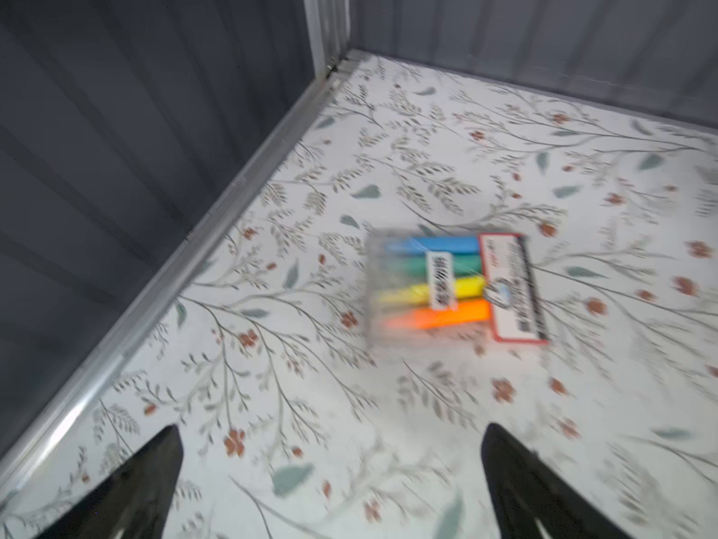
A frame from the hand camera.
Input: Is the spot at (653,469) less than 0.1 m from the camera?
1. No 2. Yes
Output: 1. No
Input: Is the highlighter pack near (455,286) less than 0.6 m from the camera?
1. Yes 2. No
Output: 1. Yes
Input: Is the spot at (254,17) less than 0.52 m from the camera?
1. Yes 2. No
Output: 1. Yes
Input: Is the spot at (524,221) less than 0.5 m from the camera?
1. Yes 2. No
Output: 1. Yes
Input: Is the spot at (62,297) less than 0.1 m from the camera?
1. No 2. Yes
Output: 1. No
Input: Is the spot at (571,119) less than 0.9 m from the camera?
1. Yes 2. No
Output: 1. Yes
